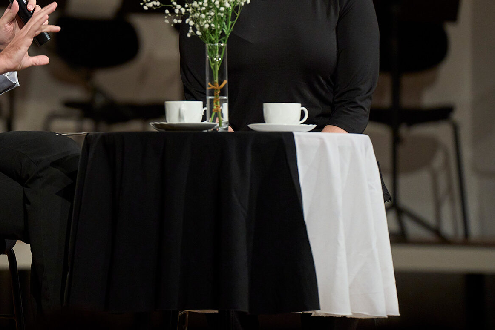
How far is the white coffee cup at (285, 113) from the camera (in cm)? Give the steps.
Opposite edges: (263, 113), (308, 113)
True span ≈ 8.6 cm
Apparent span = 308 - 263 = 45 px
Focal length ≈ 4040 px
Distance from the camera = focal length * true span / apparent span = 4040 * 8.6 / 45 = 772.1 cm
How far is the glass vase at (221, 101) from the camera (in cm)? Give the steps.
Opposite edges: (224, 44), (226, 131)
True span ≈ 16.9 cm
Apparent span = sqrt((226 - 224)^2 + (131 - 44)^2) = 87 px
Distance from the camera = focal length * true span / apparent span = 4040 * 16.9 / 87 = 784.8 cm
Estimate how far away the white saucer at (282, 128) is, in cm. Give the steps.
Opposite edges: (248, 126), (315, 127)
True span ≈ 12.7 cm
Apparent span = sqrt((315 - 248)^2 + (127 - 126)^2) = 67 px
Distance from the camera = focal length * true span / apparent span = 4040 * 12.7 / 67 = 765.8 cm
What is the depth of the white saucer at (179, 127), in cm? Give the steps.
Opposite edges: (151, 126), (216, 126)
True span ≈ 12.3 cm
Apparent span = 216 - 151 = 65 px
Distance from the camera = focal length * true span / apparent span = 4040 * 12.3 / 65 = 764.5 cm
